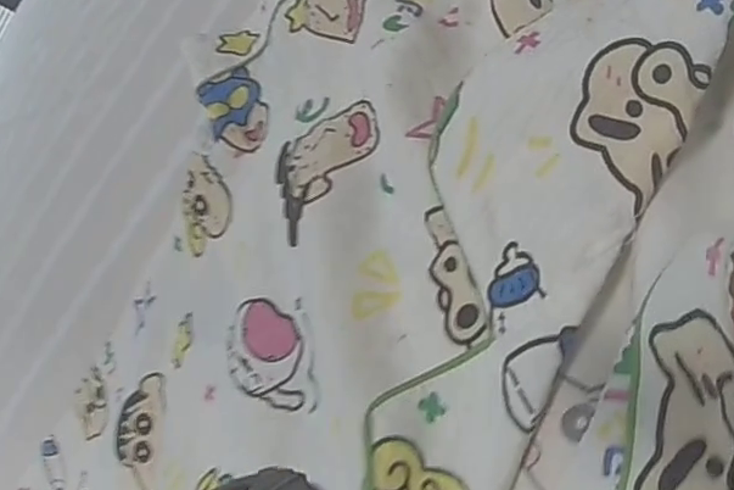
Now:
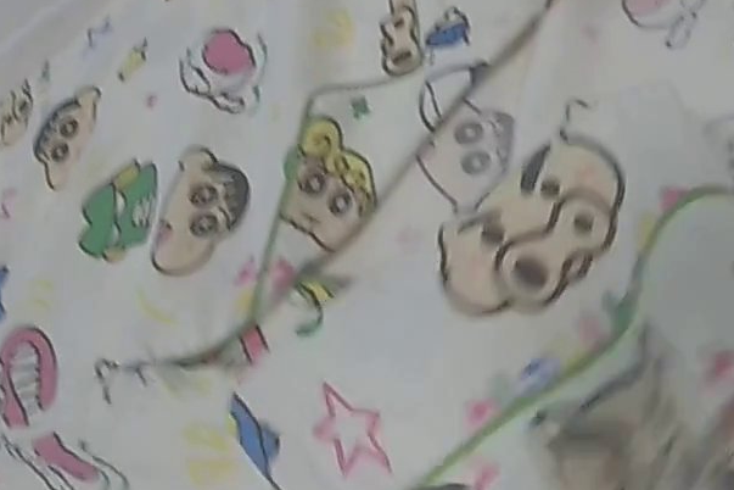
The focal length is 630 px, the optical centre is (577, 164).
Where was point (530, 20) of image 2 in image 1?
[618, 246]
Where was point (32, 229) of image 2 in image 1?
out of view
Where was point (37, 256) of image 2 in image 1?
out of view
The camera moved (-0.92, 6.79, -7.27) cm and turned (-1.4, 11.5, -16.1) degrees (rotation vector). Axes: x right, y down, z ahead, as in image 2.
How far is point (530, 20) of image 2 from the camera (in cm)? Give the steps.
Match in image 1: (618, 246)
Lens distortion: small
Corrected for the turn = (618, 246) rotated by (1.4, -11.5, 16.1) degrees = (470, 222)
Shift in y = 222 - 20 = 202 px
Pixels from centre = 222 - 164 = 58 px
Depth = (focal length * move down - pixels from centre * move ahead) / shift = (630 * 6.79 - 58 * (-7.27)) / 202 = (4277.7 - (-421.66)) / 202 = 4699.36 / 202 = 23.3 cm
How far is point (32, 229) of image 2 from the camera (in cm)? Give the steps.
Match in image 1: out of view, so can't triangulate
Depth by eye ~ 25.2 cm
